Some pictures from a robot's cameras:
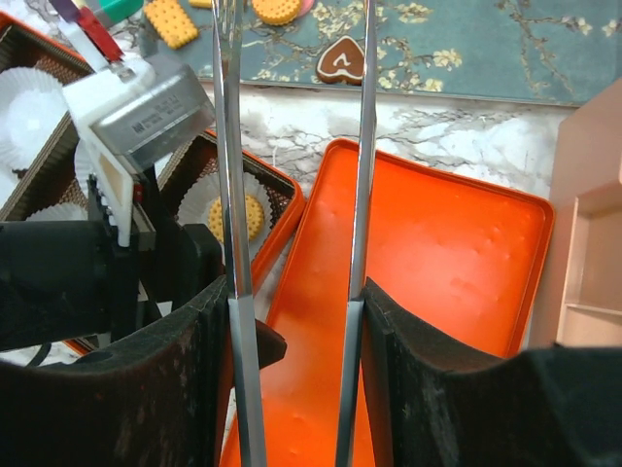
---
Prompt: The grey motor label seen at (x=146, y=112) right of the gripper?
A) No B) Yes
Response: A

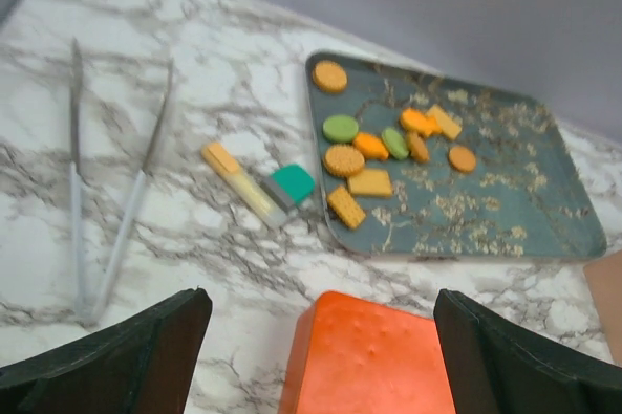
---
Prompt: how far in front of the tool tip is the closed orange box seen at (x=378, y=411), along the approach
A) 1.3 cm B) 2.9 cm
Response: B

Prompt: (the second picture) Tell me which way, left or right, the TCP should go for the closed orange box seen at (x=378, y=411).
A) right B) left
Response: A

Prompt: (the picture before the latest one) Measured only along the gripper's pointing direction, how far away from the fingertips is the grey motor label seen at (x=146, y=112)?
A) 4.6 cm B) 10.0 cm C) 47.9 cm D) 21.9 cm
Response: A

